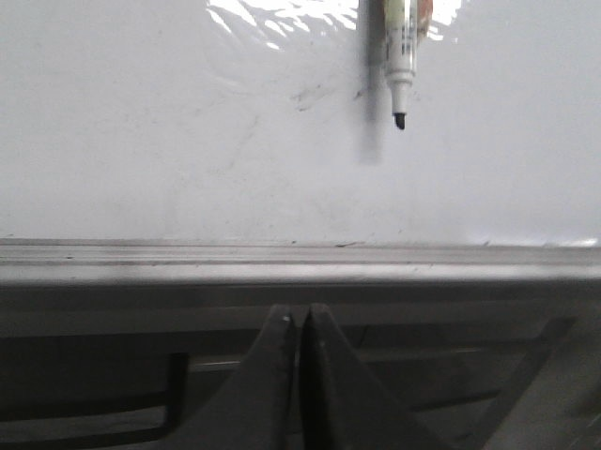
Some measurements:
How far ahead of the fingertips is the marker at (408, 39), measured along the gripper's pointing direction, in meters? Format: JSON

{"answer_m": 0.143}

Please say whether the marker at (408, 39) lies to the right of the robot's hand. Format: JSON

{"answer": true}

